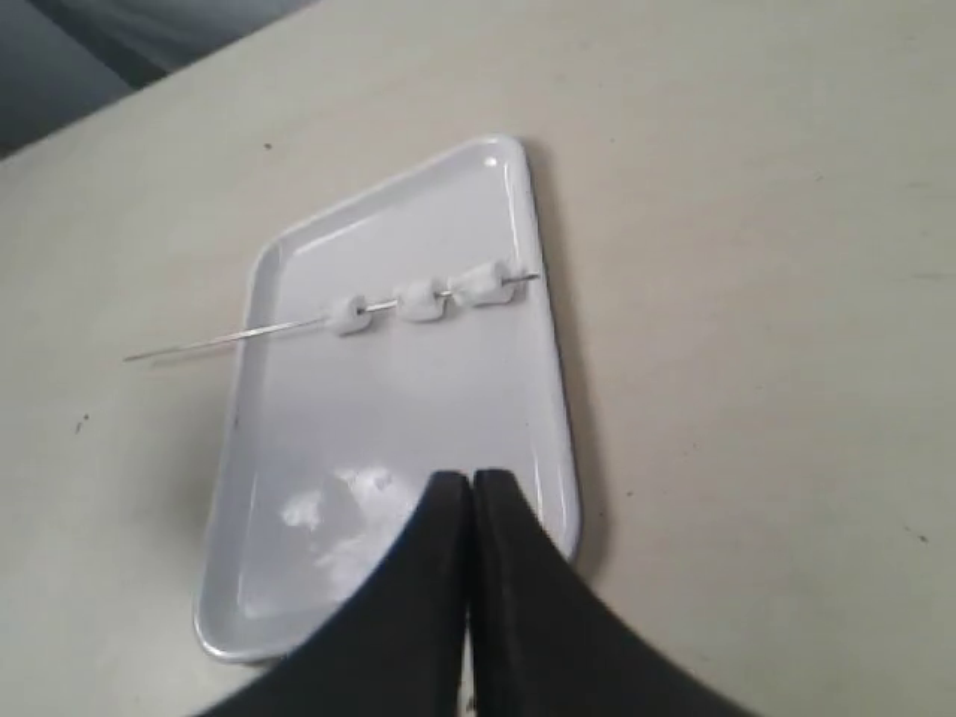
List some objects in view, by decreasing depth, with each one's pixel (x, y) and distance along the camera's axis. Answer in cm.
white tray: [332, 442]; 36.7 cm
skewer with white marshmallows: [492, 283]; 34.6 cm

